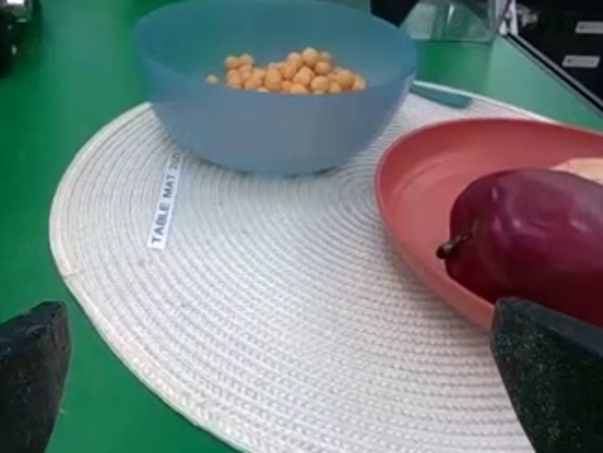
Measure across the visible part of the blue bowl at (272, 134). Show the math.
Real size: about 14.2 cm
Edges: (145, 74), (403, 95)
Size in the image = sqrt((403 - 145)^2 + (95 - 74)^2) = 259 px
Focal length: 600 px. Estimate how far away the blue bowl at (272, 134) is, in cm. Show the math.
Depth = focal length * real size / size in the image = 600 * 14.2 / 259 = 32.9 cm
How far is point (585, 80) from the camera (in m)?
0.796
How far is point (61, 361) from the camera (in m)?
0.103
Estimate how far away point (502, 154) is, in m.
0.362
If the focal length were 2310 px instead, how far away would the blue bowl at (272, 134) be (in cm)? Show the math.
Depth = focal length * real size / size in the image = 2310 * 14.2 / 259 = 126.6 cm
